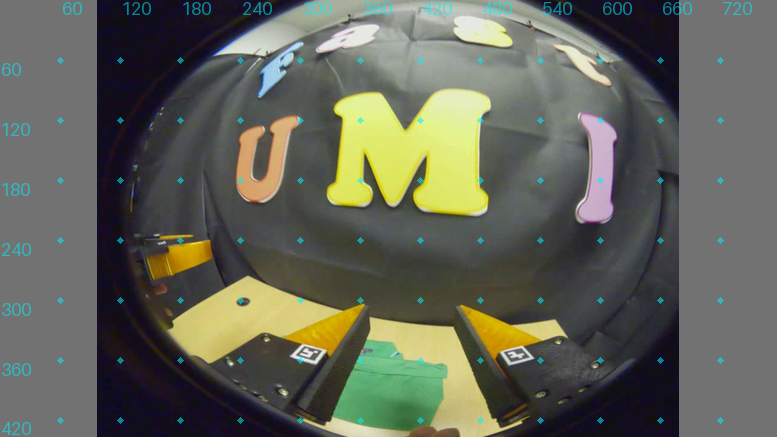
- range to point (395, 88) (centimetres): 35.5
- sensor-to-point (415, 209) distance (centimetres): 38.3
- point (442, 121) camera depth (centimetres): 33.7
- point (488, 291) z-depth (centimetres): 37.5
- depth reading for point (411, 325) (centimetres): 44.7
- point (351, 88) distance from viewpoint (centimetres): 38.4
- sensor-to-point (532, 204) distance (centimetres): 30.7
